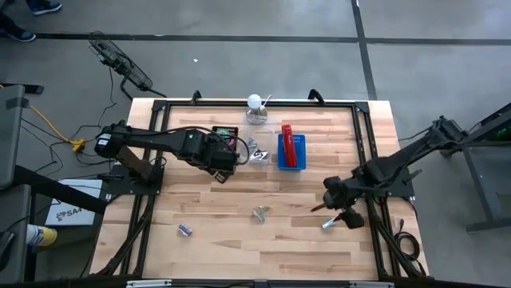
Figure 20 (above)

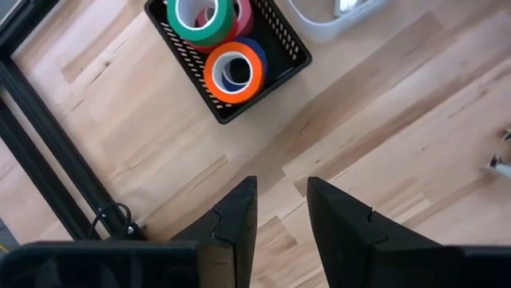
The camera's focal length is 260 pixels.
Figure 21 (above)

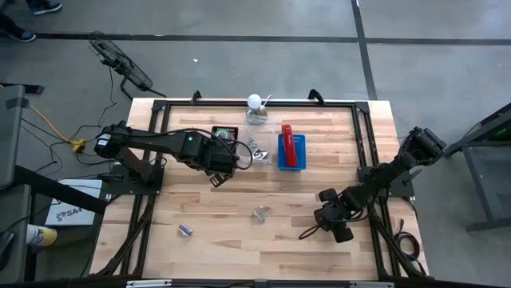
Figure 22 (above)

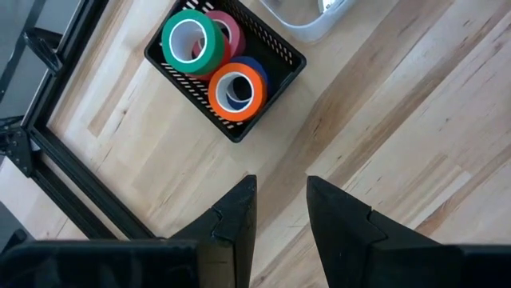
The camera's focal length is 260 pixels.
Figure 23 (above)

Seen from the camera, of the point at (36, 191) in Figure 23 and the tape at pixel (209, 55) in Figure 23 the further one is the point at (36, 191) in Figure 23.
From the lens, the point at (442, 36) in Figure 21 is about 27.0 cm away.
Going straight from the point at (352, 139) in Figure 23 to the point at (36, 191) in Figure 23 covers 51.2 cm.
